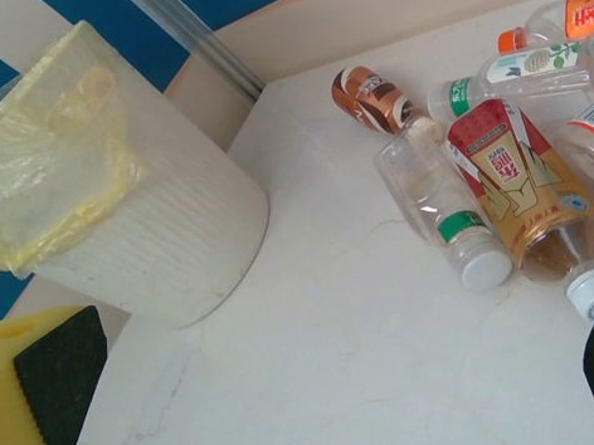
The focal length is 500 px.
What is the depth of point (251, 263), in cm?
58.7
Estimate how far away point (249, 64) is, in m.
0.903
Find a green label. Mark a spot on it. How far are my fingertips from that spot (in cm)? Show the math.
Where the fingertips would meet: at (344, 332), depth ≈ 9.4 cm
Green label: at (463, 219), depth ≈ 36.6 cm
Forward = object depth - fingertip depth = 36.6 - 9.4 = 27.2 cm
Right of the fingertips ≈ 9.2 cm
Down from the fingertips ≈ 1.3 cm
Distance = √(forward² + right² + down²) = √(27.2² + 9.2² + 1.3²) = 28.7 cm
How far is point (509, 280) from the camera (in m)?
0.363
